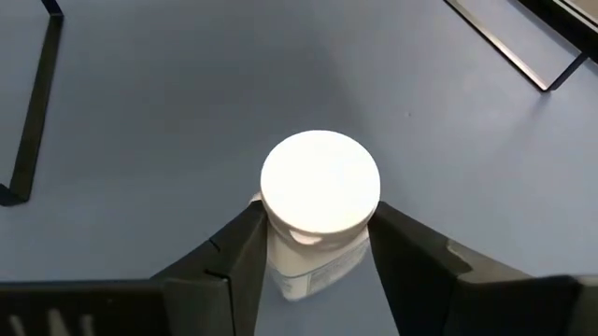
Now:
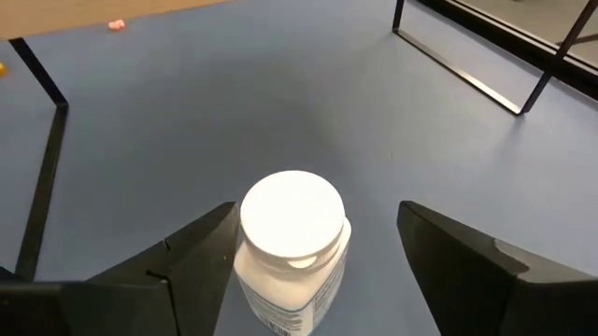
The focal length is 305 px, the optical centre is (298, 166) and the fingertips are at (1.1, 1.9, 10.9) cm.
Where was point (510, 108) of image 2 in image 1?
[537, 83]
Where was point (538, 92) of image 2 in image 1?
[570, 71]
